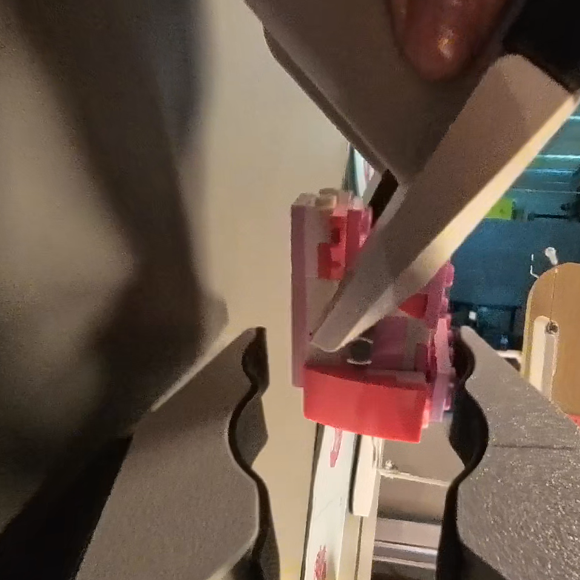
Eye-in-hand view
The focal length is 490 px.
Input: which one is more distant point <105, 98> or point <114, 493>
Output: Point <105, 98>
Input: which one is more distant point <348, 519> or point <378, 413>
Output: Point <348, 519>
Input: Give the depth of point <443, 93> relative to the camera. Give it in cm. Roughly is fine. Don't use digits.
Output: Nine centimetres
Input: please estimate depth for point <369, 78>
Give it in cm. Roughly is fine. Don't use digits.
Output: Nine centimetres
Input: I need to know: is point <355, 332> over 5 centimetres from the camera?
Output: Yes
